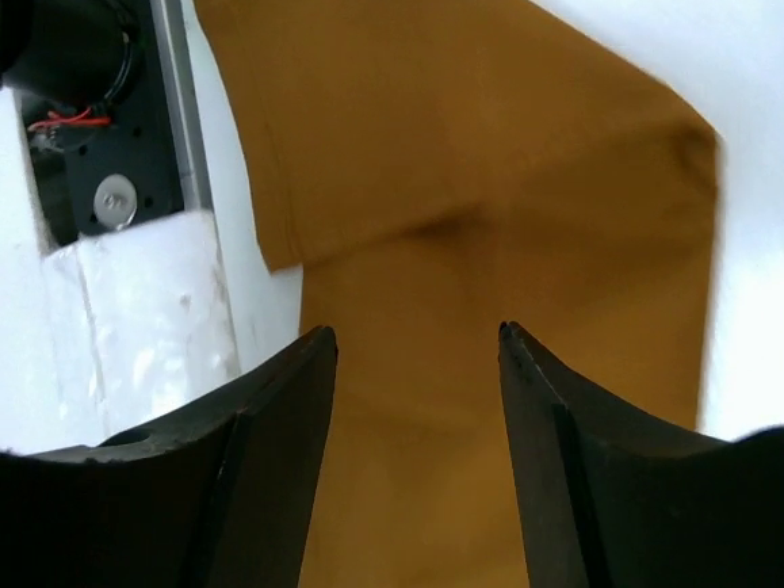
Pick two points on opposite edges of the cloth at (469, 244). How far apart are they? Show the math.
Real size: about 19.3 cm
Endpoints: (305, 275), (715, 199)
Size in the image = sqrt((715 - 305)^2 + (275 - 199)^2) = 417 px
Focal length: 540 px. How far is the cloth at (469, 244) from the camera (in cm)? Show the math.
Distance = focal length * real size / size in the image = 540 * 19.3 / 417 = 25.0 cm
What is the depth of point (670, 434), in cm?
7.3
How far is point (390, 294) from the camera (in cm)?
25.7
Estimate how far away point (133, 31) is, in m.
0.292
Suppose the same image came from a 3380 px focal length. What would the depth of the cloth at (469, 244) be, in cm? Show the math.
Distance = focal length * real size / size in the image = 3380 * 19.3 / 417 = 156.4 cm
